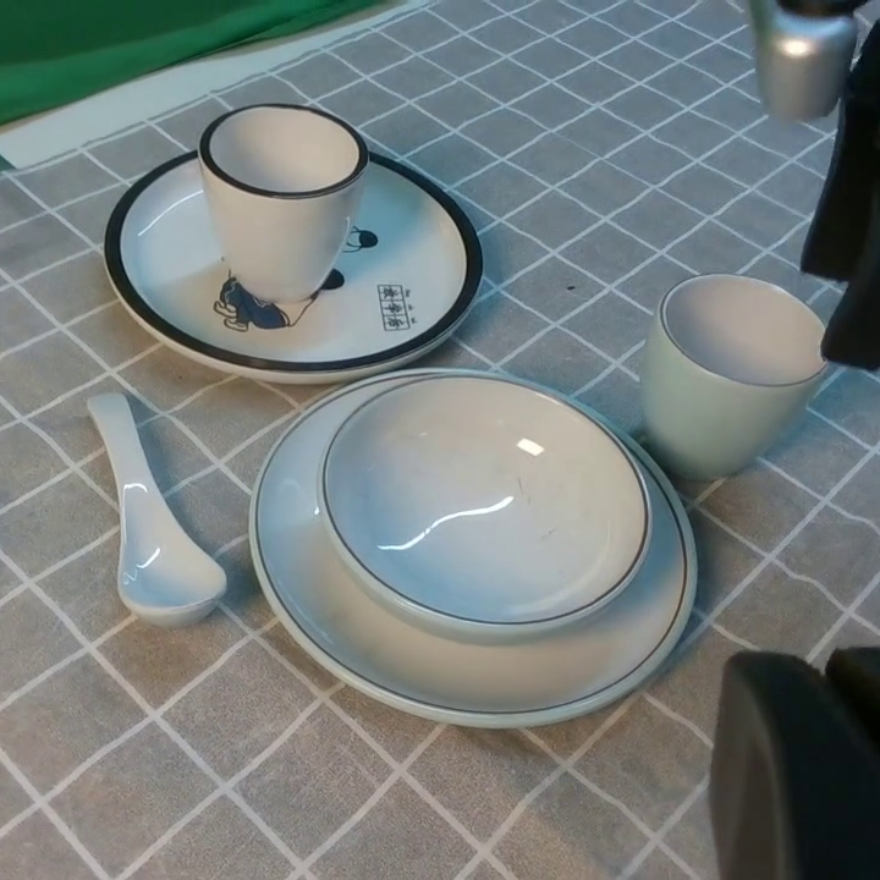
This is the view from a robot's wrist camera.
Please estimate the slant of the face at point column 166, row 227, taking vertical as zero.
About 69 degrees
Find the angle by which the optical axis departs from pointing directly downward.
About 43 degrees
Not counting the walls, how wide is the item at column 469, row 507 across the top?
About 11.9 cm
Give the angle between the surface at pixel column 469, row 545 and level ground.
About 16 degrees
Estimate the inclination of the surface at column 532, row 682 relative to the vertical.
About 84 degrees
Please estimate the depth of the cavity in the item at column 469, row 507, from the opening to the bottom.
About 3.4 cm
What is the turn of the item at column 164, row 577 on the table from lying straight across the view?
About 59 degrees
